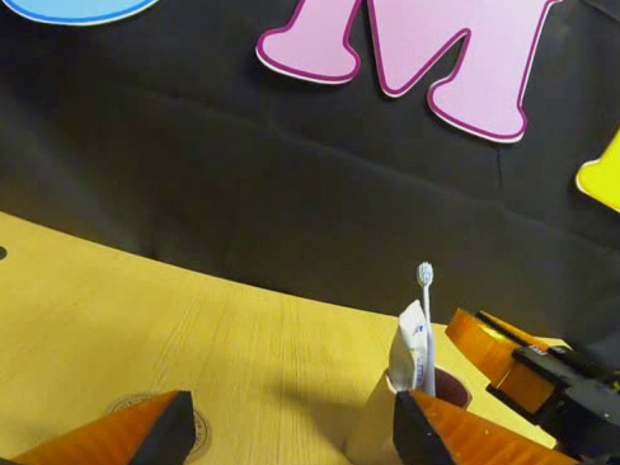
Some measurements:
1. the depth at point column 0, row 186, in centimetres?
About 48.4 centimetres.
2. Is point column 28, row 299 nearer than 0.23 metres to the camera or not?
no
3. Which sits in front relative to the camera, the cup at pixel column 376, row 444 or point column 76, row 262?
The cup at pixel column 376, row 444 is in front.
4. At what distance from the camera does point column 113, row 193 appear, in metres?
0.503 metres from the camera.
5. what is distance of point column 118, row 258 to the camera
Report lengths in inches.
It's roughly 20.5 inches from the lens.
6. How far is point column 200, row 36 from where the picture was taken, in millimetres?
Somewhere near 411 millimetres.
